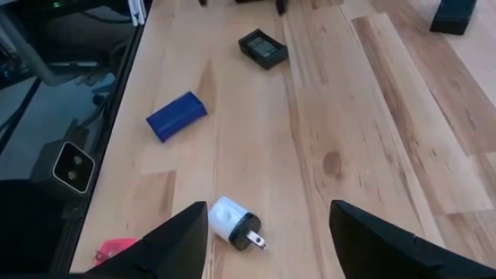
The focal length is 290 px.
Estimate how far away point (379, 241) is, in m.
0.07
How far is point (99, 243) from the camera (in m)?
0.27
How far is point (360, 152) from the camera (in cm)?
26.9
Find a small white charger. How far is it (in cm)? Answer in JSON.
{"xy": [236, 224], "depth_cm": 22.2}
